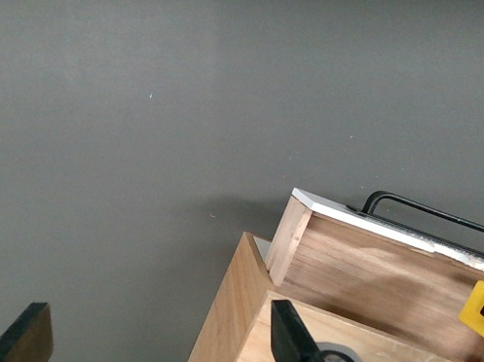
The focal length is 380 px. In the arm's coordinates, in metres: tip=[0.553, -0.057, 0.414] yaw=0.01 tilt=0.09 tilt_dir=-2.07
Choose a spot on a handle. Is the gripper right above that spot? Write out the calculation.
Handle: pixel (376, 198)
Going straight down, the gripper lands at: (191, 179)
Error right in the image: about 0.220 m
Error up in the image: about -0.004 m
Image right, in the arm's axes = (cos(yaw), sin(yaw)) = (cos(0.01), sin(0.01)) = (1.000, 0.010)
Image up, in the arm's axes = (-sin(yaw), cos(yaw)) = (-0.010, 1.000)
Move = error right * image right + error up * image up = 0.220 * (1.000, 0.010) + (-0.004) * (-0.010, 1.000) = (0.220, -0.002) m
New position = tip + move = (0.553, -0.057) + (0.220, -0.002) = (0.773, -0.059) m
Distance to move = sqrt(0.220^2 + (-0.002)^2) = 0.220 m
Lined up (within 0.02 m)? 0.220 >= 0.02, so no
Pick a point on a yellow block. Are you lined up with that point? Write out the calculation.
Yellow block: pixel (478, 300)
Going straight down, the gripper lands at: (191, 179)
Error right in the image: about 0.292 m
Error up in the image: about -0.093 m
Image right, in the arm's axes = (cos(yaw), sin(yaw)) = (cos(0.01), sin(0.01)) = (1.000, 0.010)
Image up, in the arm's axes = (-sin(yaw), cos(yaw)) = (-0.010, 1.000)
Move = error right * image right + error up * image up = 0.292 * (1.000, 0.010) + (-0.093) * (-0.010, 1.000) = (0.293, -0.090) m
New position = tip + move = (0.553, -0.057) + (0.293, -0.090) = (0.846, -0.147) m
Distance to move = sqrt(0.293^2 + (-0.090)^2) = 0.307 m
Lined up (within 0.02 m)? 0.307 >= 0.02, so no
